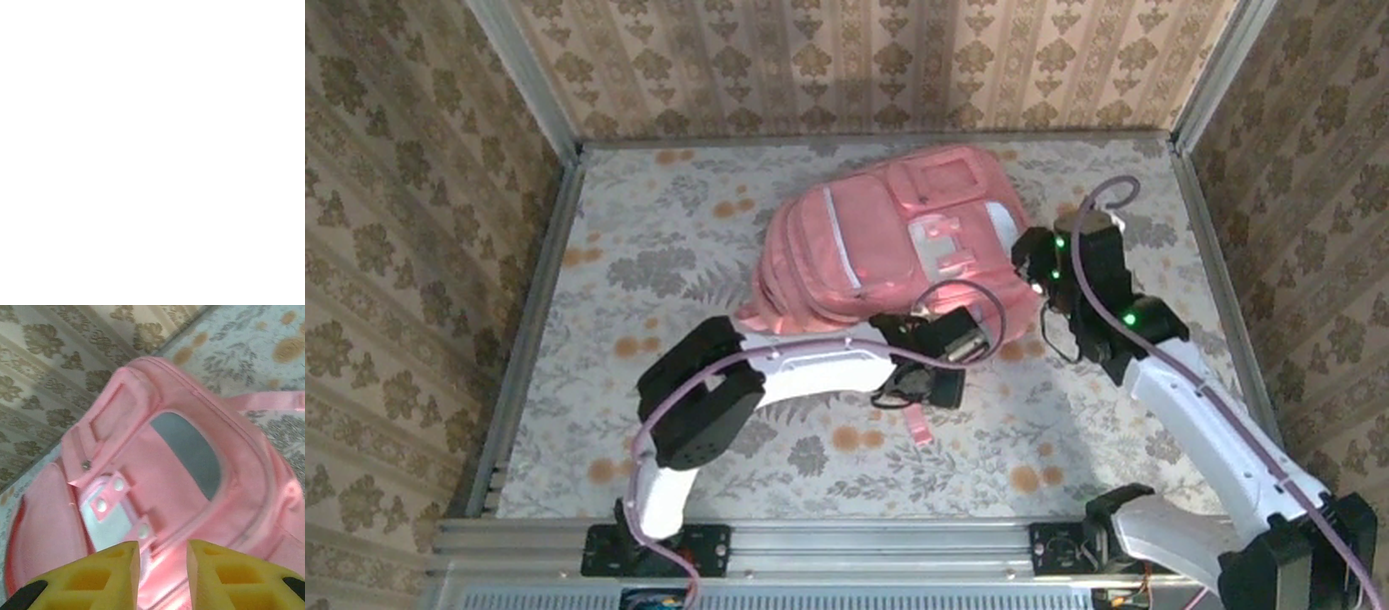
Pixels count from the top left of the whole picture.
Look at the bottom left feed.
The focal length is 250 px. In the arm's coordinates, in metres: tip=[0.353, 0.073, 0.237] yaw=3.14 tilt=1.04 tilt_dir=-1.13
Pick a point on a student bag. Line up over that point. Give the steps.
Student bag: pixel (241, 489)
Spot straight below the gripper: (289, 566)
Gap right in the image ≈ -0.003 m
Gap up in the image ≈ 0.055 m
Image right, in the arm's axes = (cos(yaw), sin(yaw)) = (cos(3.14), sin(3.14)) = (-1.000, 0.002)
Image up, in the arm's axes = (-sin(yaw), cos(yaw)) = (-0.002, -1.000)
Move = gap right · image right + gap up · image up = -0.003 · (-1.000, 0.002) + 0.055 · (-0.002, -1.000) = (0.003, -0.055) m
Goal = tip + move = (0.353, 0.073) + (0.003, -0.055) = (0.356, 0.018) m
Length of the move = √(0.003² + (-0.055)²) = 0.055 m
Already lined up (within 0.02 m)? 0.055 ≥ 0.02, so no
